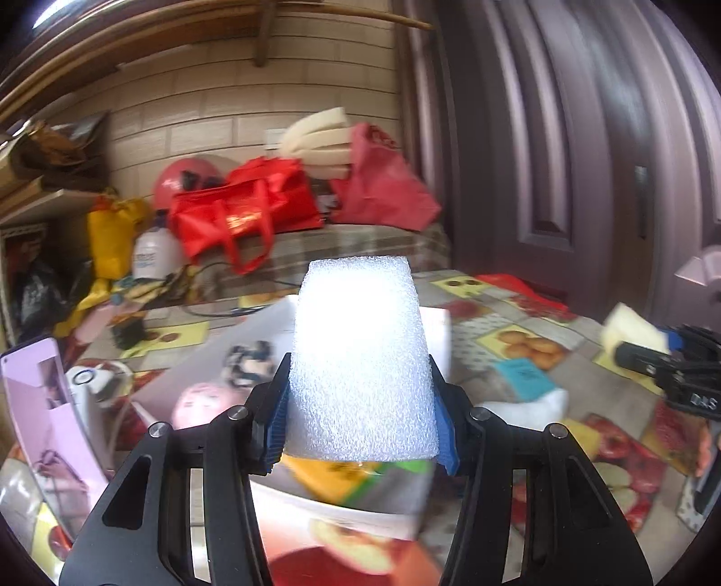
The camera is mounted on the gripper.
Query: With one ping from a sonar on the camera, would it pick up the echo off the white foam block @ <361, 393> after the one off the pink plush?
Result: No.
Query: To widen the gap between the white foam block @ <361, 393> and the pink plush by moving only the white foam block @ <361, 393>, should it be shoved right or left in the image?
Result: Right.
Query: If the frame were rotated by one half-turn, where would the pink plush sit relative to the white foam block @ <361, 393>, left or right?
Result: Right.
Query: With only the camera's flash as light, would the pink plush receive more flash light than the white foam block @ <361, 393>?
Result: No.
